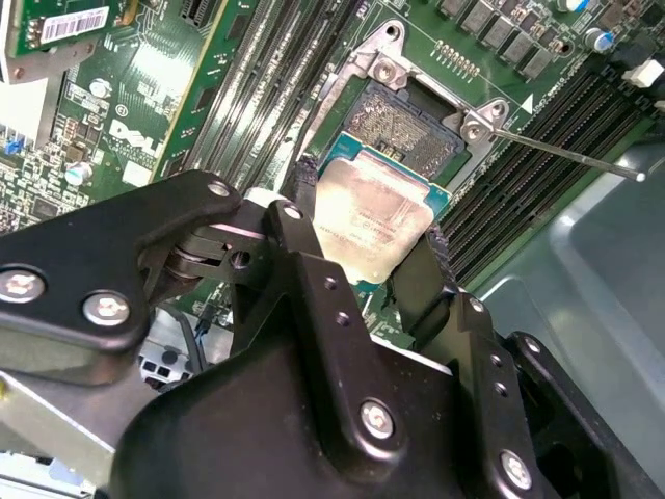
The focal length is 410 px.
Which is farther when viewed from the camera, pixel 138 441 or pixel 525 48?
pixel 525 48

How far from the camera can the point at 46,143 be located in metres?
0.189

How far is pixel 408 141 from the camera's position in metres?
0.183

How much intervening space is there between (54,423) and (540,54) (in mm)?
184

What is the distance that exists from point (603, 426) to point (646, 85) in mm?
129

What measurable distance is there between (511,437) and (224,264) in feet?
0.239

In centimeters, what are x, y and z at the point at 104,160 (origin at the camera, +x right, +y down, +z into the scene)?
(-10.7, -4.1, 19.4)

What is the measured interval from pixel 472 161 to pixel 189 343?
173 millimetres

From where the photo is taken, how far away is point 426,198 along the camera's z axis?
14.5 cm

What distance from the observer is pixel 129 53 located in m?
0.166

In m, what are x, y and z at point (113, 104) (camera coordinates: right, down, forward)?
(-0.095, -0.062, 0.178)

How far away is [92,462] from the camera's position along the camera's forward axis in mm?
56

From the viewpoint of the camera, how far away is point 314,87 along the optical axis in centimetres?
17.1

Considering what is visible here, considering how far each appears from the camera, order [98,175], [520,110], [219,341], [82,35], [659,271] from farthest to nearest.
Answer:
[219,341] → [98,175] → [520,110] → [659,271] → [82,35]

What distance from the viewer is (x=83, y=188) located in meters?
0.203

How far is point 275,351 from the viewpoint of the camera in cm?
7.2

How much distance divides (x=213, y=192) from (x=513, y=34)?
0.133 meters

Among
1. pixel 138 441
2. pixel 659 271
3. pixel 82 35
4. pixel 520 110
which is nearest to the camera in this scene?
pixel 138 441

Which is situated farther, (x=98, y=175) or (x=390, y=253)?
(x=98, y=175)

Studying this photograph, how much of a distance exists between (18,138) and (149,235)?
16.1 centimetres

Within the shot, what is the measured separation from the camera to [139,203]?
3.32 inches

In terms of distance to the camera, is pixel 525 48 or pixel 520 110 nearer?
pixel 525 48

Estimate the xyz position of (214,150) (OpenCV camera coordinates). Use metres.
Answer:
(-0.052, -0.044, 0.185)
